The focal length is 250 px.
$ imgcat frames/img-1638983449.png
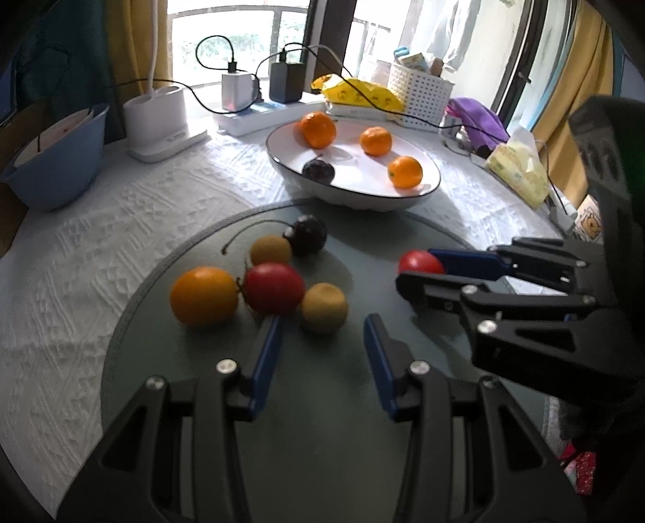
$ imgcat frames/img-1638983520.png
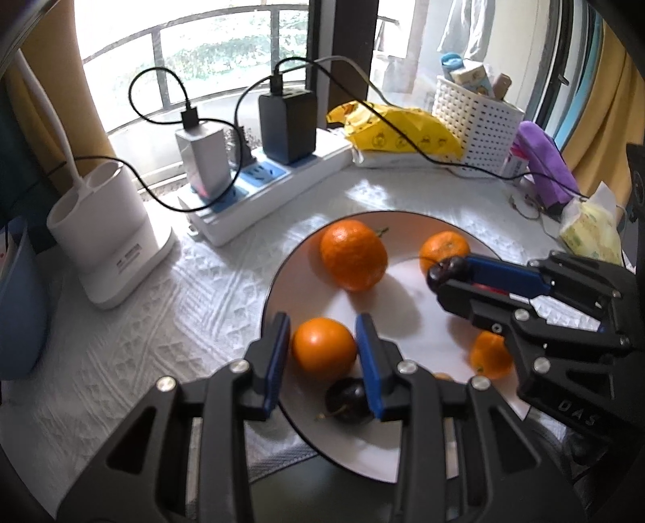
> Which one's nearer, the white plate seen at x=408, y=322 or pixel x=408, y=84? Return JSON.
{"value": "white plate seen at x=408, y=322"}
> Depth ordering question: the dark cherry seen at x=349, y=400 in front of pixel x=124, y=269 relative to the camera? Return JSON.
{"value": true}
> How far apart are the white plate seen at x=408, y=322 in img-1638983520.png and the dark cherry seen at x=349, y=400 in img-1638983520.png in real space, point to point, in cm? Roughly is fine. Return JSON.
{"value_cm": 7}
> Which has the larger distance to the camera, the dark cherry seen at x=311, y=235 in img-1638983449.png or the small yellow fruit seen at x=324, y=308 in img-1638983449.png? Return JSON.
{"value": "dark cherry"}
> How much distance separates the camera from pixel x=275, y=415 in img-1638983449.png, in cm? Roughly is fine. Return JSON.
{"value_cm": 10}
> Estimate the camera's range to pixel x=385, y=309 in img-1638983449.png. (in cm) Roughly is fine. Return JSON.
{"value_cm": 15}
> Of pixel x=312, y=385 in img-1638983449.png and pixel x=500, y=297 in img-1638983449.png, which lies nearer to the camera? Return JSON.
{"value": "pixel x=500, y=297 in img-1638983449.png"}
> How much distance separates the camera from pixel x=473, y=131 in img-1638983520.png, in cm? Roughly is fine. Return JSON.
{"value_cm": 22}
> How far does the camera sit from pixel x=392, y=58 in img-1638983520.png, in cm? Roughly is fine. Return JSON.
{"value_cm": 134}
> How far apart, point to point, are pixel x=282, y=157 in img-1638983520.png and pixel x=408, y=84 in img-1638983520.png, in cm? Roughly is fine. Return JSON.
{"value_cm": 203}
